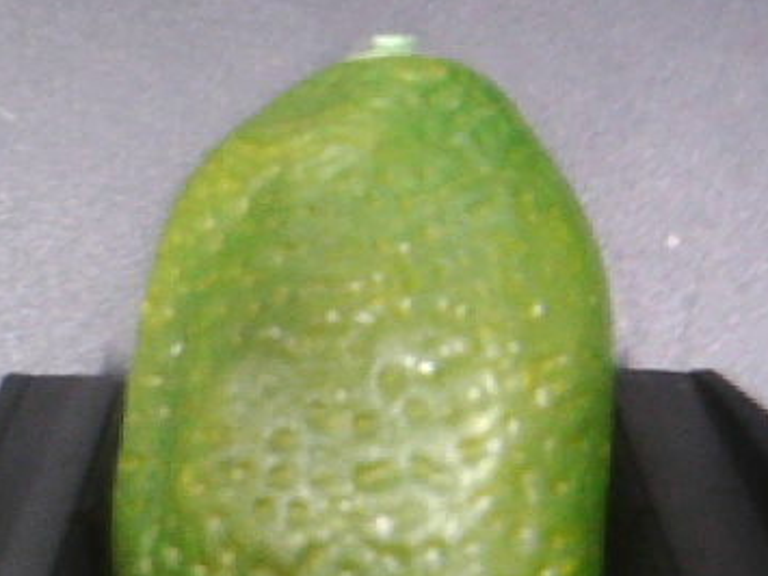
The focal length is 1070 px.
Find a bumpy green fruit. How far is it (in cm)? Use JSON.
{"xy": [362, 481], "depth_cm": 9.0}
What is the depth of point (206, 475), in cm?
9.4
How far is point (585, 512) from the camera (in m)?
0.096
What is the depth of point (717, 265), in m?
0.131
